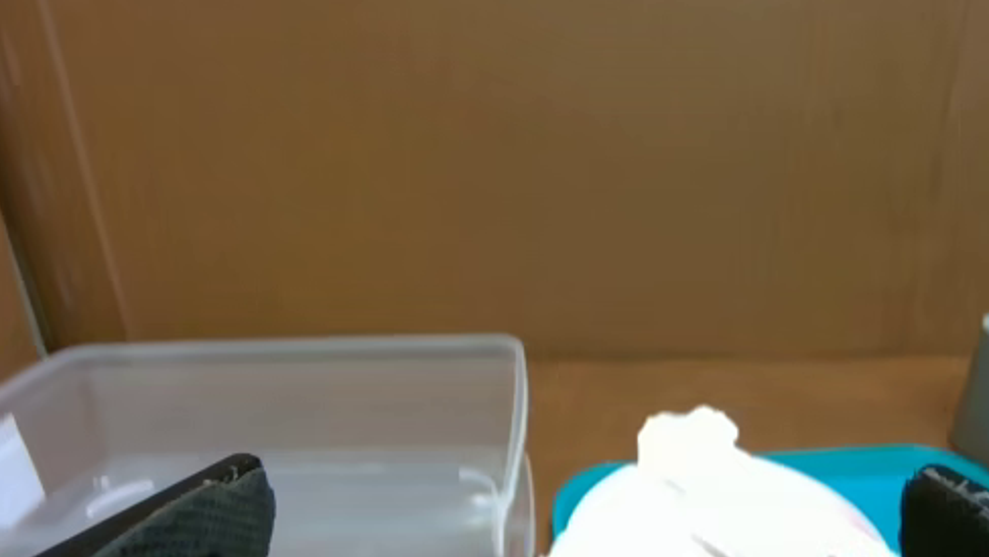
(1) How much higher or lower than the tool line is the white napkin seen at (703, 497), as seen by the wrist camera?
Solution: Down: 23.7 centimeters.
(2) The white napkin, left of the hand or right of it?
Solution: Right.
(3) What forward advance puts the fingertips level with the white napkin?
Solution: 22.8 centimeters.
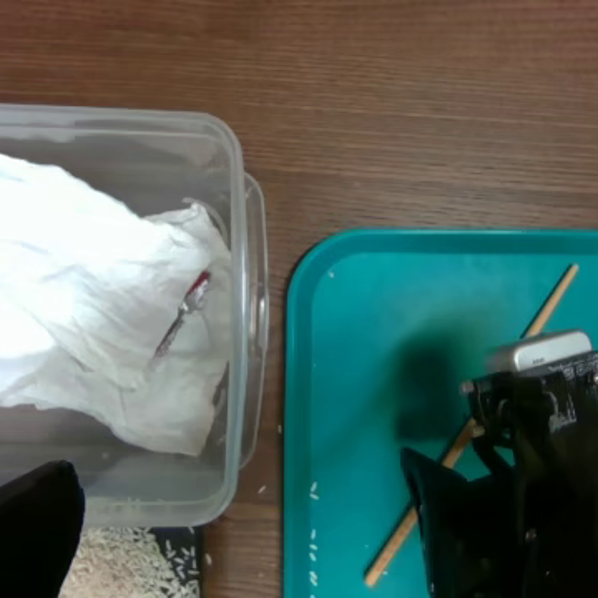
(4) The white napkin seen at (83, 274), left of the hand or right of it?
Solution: Left.
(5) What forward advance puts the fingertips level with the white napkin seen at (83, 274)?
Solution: 19.8 centimeters.
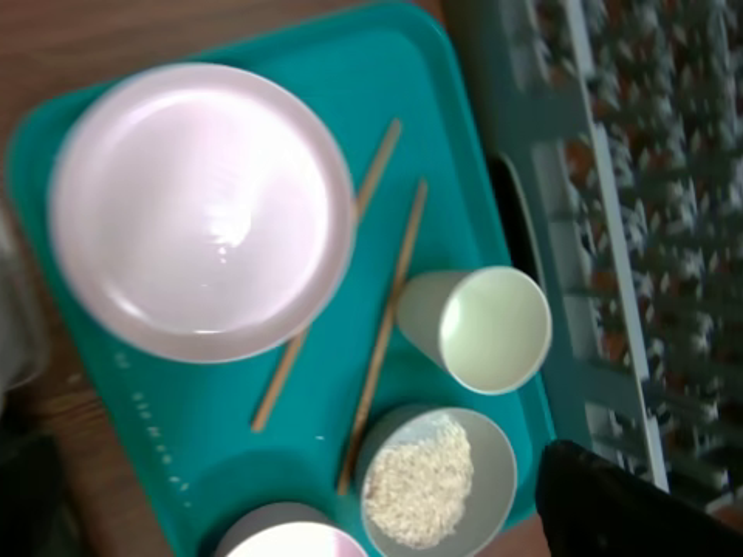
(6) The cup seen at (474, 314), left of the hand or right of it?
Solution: Right.
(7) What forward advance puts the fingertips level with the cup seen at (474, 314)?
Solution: 19.5 centimeters.
